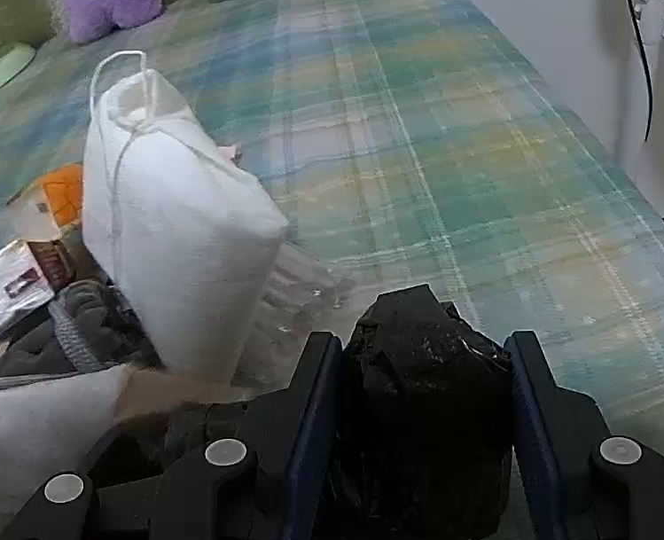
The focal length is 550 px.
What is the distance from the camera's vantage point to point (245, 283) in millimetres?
148

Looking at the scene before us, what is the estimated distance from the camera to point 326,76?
324 mm

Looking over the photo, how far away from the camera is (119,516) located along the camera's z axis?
7.3 centimetres

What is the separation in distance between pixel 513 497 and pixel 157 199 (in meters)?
0.12

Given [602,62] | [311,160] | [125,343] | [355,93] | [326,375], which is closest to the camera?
[326,375]

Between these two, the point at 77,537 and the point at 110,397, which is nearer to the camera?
the point at 77,537

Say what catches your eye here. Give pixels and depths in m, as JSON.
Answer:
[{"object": "black bag", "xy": [426, 426], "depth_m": 0.099}]

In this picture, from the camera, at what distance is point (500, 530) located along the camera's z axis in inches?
4.89

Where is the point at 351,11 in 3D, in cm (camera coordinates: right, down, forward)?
(1.1, -20.7, 40.6)

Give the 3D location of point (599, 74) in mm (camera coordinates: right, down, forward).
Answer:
(407, -299, 729)

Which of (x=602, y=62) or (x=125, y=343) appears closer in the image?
(x=125, y=343)

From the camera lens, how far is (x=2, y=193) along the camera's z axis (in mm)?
328

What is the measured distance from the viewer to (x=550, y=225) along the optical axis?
193 mm

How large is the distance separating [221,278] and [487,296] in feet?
0.29

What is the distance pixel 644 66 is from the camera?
555 millimetres

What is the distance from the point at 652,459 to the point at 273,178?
0.708 ft

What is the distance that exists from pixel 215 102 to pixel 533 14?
54.2 cm

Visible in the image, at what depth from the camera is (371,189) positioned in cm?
23.4
